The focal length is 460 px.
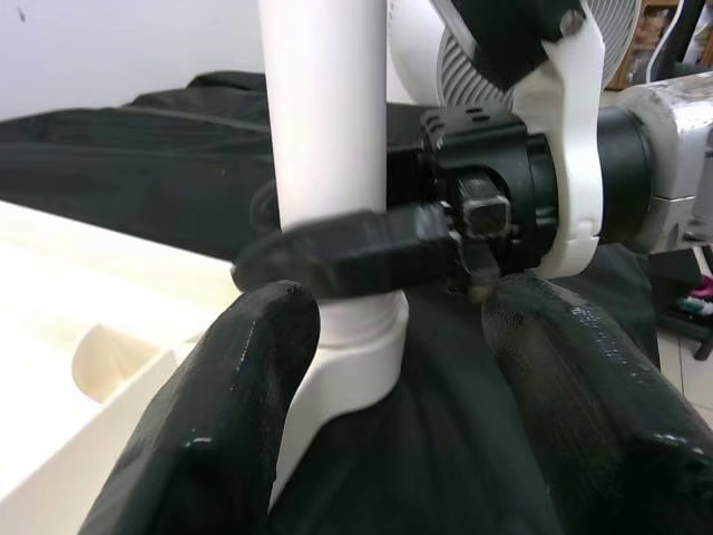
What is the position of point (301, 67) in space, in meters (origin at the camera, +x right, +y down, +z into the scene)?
(-0.018, -0.058, 0.133)

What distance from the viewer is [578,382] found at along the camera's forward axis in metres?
0.06

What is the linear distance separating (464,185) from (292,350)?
0.07 meters

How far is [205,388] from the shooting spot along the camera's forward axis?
61mm

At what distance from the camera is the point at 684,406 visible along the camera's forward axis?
57mm

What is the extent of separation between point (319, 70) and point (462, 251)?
6.7cm

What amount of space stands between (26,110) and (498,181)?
58.8cm

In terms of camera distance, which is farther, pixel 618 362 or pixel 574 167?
pixel 574 167

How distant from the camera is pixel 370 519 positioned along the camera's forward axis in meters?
0.14

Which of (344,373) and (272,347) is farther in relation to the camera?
(344,373)

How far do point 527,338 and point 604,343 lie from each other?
1.5 centimetres

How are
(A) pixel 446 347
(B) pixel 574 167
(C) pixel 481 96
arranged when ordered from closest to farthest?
1. (B) pixel 574 167
2. (A) pixel 446 347
3. (C) pixel 481 96

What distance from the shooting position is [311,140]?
5.47 inches

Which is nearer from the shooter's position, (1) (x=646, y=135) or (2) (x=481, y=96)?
(1) (x=646, y=135)

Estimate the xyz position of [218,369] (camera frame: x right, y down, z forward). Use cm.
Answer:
(-2.0, 1.5, 6.3)

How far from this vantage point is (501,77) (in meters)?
0.13

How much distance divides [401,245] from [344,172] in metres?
0.03

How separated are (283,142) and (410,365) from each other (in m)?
0.11

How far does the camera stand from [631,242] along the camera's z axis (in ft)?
0.51

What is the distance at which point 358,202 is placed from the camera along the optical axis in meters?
0.15

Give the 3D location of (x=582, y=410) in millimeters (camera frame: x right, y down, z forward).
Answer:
(30, 20, 62)

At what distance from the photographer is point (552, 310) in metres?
0.07

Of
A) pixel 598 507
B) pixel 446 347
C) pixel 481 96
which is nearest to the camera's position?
pixel 598 507
